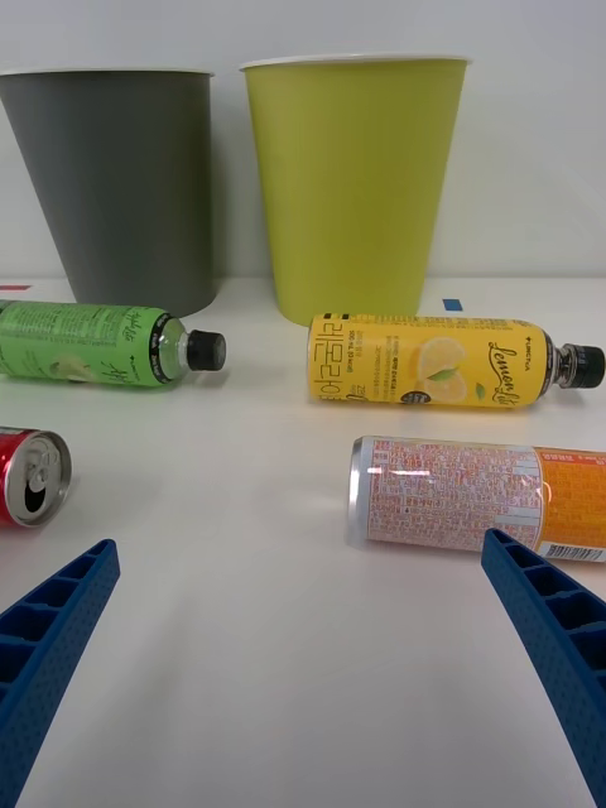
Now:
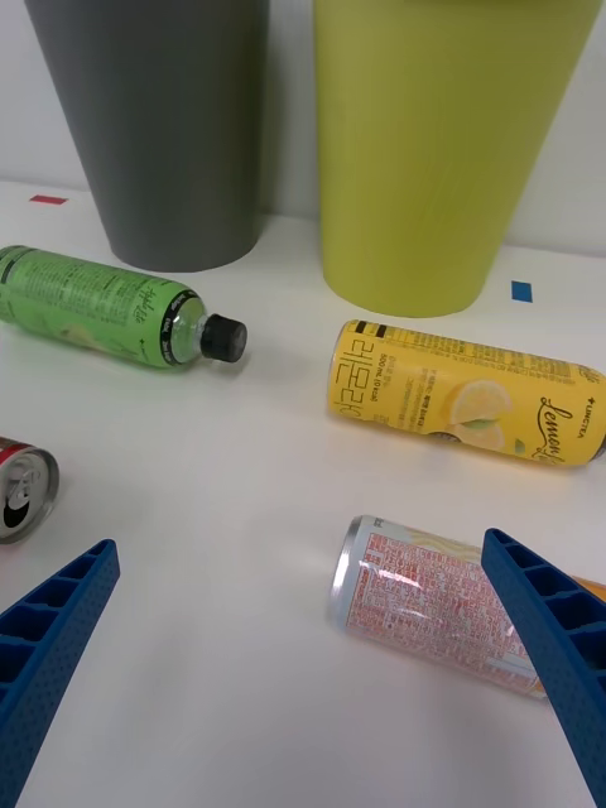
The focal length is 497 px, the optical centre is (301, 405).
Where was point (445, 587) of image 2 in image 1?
[446, 465]
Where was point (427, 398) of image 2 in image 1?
[395, 360]
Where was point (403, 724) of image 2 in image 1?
[436, 604]
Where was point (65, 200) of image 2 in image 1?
[28, 286]
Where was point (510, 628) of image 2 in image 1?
[508, 485]
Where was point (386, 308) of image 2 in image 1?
hidden
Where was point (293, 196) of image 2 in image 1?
[242, 258]
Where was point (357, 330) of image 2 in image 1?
[325, 317]
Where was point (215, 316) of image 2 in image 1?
[195, 331]
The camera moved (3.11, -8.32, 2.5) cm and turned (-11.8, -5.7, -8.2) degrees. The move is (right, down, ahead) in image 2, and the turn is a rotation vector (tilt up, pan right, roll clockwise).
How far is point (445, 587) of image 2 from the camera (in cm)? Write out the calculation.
Match in image 1: (446, 465)
Lens distortion: small
Corrected for the turn = (446, 465) rotated by (11.8, 5.7, 8.2) degrees = (497, 387)
Parallax in y = 387 - 587 = -200 px
Pixels from centre = 387 - 405 = -18 px
Depth = (focal length × move down - pixels from centre × move ahead) / parallax = (497 × (-8.32) - (-18) × 2.5) / (-200) = (-4135.04 - (-45)) / (-200) = -4090.04 / (-200) = 20.5 cm
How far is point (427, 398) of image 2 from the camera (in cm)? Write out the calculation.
Match in image 1: (395, 360)
Lens distortion: small
Corrected for the turn = (395, 360) rotated by (11.8, 5.7, 8.2) degrees = (466, 270)
Parallax in y = 270 - 398 = -128 px
Pixels from centre = 270 - 405 = -135 px
Depth = (focal length × move down - pixels from centre × move ahead) / parallax = (497 × (-8.32) - (-135) × 2.5) / (-128) = (-4135.04 - (-337.5)) / (-128) = -3797.54 / (-128) = 29.7 cm
